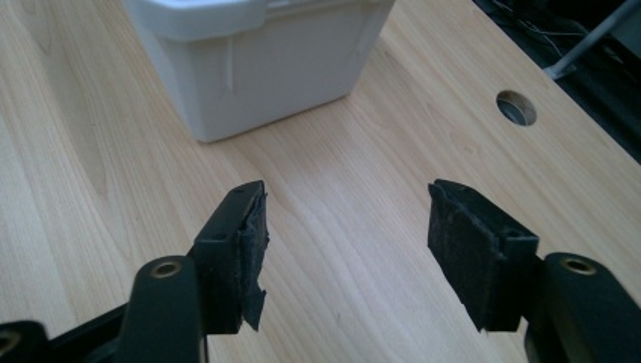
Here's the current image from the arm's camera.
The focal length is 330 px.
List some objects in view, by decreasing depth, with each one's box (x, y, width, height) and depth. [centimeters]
1. grey metal pole: [544, 0, 97, 80], 134.1 cm
2. white plastic bin: [124, 0, 271, 142], 19.9 cm

